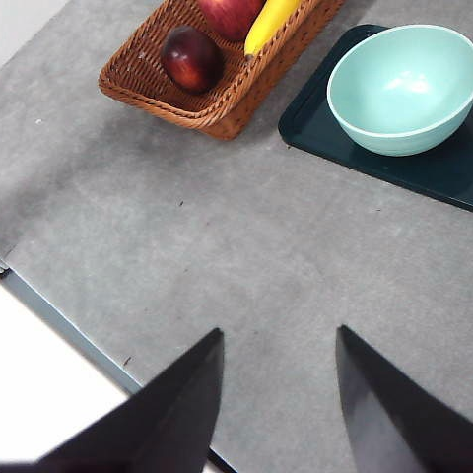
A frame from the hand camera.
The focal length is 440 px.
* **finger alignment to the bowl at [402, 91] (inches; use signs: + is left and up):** [-4.5, +1.9]
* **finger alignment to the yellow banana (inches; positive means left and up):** [+0.8, +4.0]
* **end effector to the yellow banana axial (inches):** 15.6
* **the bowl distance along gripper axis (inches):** 12.7
